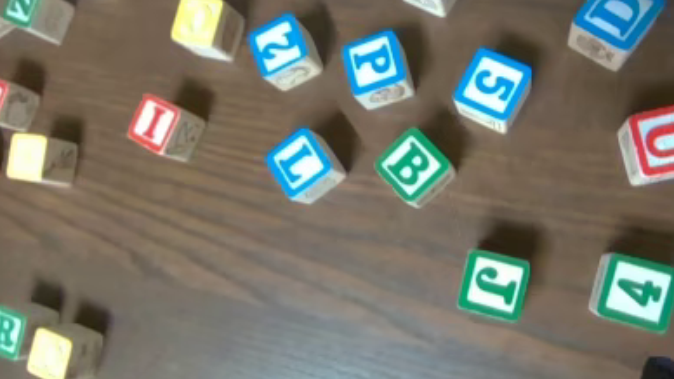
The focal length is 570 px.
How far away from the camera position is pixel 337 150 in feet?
1.11

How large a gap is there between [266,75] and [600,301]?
211mm

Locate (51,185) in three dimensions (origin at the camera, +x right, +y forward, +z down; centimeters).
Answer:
(-20.6, 40.2, -0.3)

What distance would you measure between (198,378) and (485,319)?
18.1 centimetres

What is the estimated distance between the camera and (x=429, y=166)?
0.29m

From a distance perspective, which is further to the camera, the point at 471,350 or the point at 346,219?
the point at 346,219

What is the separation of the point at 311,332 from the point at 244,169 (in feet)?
0.36

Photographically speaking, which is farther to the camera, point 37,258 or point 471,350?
point 37,258

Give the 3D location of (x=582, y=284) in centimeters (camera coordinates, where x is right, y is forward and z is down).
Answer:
(12.7, 29.0, 4.9)

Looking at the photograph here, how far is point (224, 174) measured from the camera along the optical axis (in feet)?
1.18

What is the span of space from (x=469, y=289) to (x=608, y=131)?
0.11 metres

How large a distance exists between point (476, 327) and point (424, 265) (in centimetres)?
4.4

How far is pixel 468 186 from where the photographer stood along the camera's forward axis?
314 millimetres

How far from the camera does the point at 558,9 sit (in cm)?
31.1

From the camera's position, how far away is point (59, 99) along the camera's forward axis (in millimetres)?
409

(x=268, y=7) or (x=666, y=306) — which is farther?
(x=268, y=7)

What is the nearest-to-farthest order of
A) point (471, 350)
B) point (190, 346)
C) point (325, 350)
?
point (471, 350) < point (325, 350) < point (190, 346)

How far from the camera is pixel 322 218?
0.34 meters

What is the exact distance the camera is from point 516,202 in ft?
1.00

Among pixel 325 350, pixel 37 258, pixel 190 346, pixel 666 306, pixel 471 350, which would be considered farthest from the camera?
pixel 37 258

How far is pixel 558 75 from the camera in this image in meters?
0.31

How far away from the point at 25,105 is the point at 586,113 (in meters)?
0.37

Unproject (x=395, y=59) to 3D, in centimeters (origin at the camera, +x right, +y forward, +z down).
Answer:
(3.1, 30.3, -6.8)
